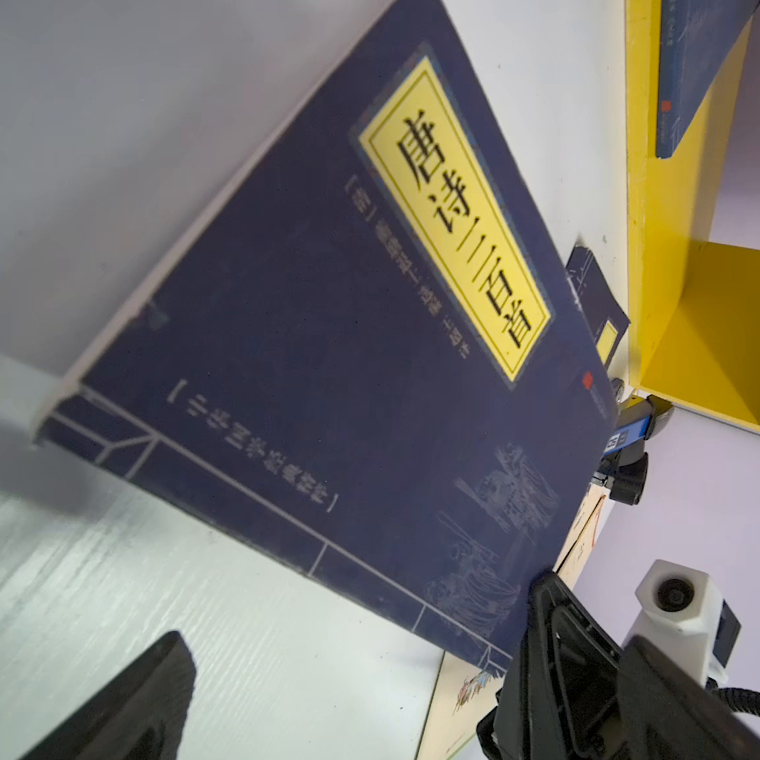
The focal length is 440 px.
sensor-to-dark navy book at (342, 380) distance (centimetres) = 10.5
gripper-frame in-plane fingertip move to the dark navy book at (342, 380) (centimetres; use signs: + is left and down) = 1.5, -4.5
